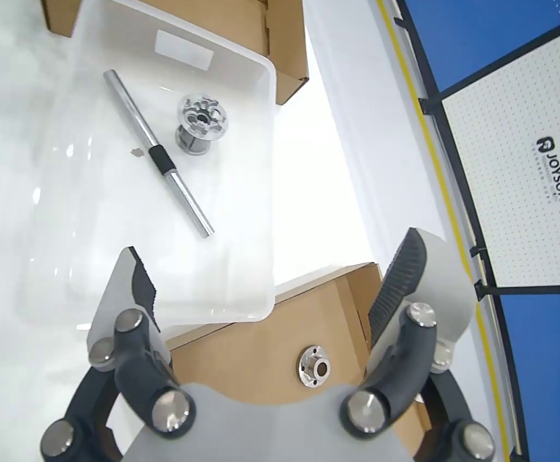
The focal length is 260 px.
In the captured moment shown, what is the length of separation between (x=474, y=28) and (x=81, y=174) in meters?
1.350

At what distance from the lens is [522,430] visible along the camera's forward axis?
159.0cm

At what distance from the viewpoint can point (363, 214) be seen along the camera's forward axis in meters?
0.457

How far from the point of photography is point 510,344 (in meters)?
1.483

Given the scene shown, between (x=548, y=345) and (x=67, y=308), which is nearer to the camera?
(x=67, y=308)

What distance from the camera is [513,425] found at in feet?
5.293

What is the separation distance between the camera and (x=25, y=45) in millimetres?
247

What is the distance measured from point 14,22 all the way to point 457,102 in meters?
1.363

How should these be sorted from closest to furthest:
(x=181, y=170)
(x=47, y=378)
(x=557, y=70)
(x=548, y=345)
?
(x=47, y=378), (x=181, y=170), (x=557, y=70), (x=548, y=345)

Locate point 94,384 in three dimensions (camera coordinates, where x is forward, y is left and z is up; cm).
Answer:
(7.5, 5.3, -4.4)

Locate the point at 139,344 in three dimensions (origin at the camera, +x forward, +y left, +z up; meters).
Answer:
(0.072, 0.038, -0.031)

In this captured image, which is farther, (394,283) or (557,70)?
(557,70)

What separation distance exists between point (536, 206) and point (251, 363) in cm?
132.6

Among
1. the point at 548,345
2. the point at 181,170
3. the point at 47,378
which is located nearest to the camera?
the point at 47,378

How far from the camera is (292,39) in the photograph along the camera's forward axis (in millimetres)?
380

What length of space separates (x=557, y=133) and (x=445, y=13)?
0.633 m

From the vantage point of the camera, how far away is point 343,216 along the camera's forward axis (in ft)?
1.434

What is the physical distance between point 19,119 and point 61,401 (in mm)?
273

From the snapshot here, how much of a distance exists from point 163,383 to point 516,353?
2.114 m

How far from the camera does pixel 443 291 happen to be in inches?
3.12

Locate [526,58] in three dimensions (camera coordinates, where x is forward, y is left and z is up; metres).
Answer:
(0.812, -0.881, 0.610)

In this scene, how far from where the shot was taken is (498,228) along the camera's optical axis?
1.162m

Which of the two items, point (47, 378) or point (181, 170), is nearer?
point (47, 378)
